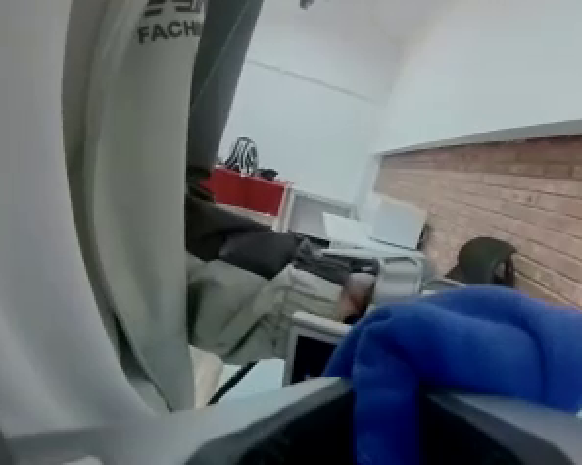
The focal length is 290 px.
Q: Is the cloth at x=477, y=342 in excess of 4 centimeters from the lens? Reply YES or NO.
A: YES
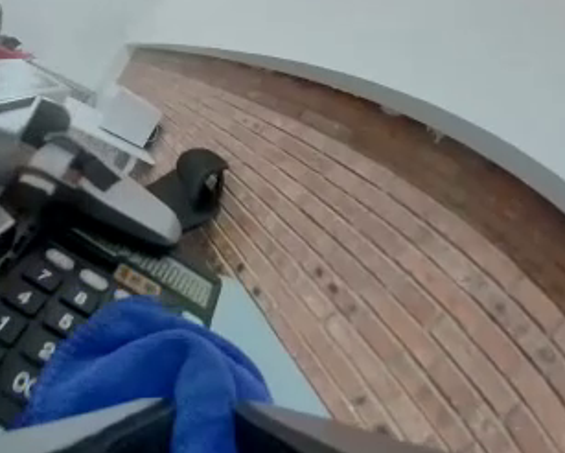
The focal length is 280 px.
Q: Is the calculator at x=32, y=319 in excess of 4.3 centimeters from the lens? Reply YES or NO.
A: YES
